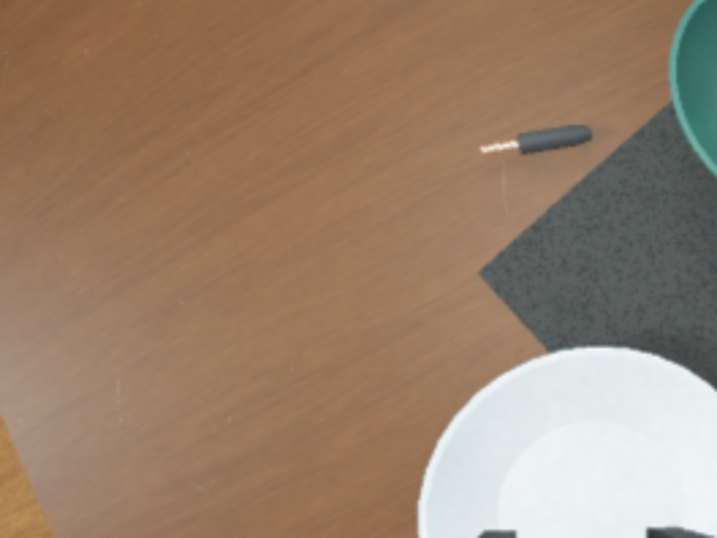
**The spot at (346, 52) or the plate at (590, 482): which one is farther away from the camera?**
spot at (346, 52)

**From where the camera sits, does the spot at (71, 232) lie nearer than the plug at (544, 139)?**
no

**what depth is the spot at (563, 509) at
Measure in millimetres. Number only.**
294

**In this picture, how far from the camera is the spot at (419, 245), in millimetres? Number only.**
325

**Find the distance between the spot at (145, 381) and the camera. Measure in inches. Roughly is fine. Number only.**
14

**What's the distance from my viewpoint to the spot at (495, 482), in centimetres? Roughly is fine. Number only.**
30

